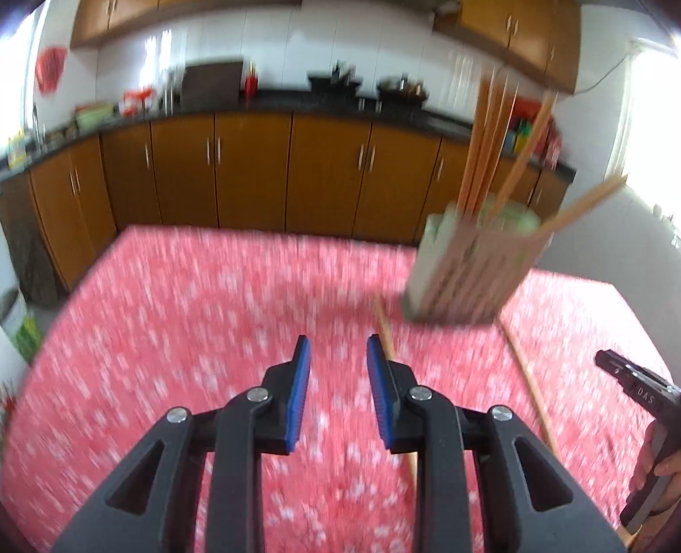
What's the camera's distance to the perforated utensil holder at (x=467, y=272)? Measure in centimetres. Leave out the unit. 25
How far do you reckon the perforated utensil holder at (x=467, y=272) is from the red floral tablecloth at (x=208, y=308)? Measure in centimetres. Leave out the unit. 27
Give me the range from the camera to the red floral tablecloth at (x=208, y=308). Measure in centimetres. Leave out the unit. 27
